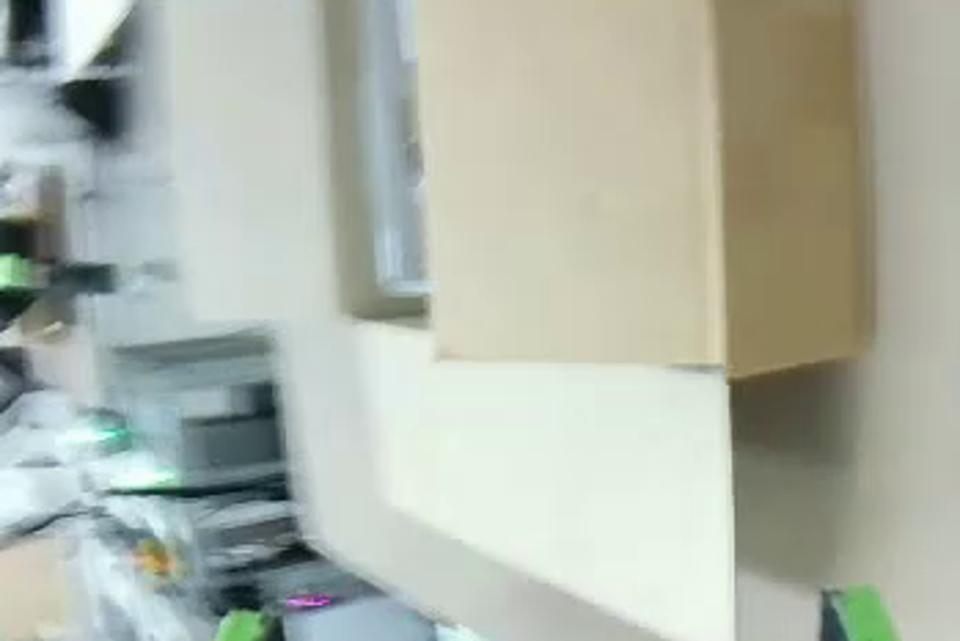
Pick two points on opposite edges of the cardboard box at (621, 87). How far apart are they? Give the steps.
Real size ≈ 20.1 cm
Edges: (422, 99), (853, 75)
Apparent size = √((853 − 422)² + (99 − 75)²) = 432 px
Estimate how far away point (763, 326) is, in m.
0.396
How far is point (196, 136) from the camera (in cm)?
71.3
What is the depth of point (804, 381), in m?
0.477
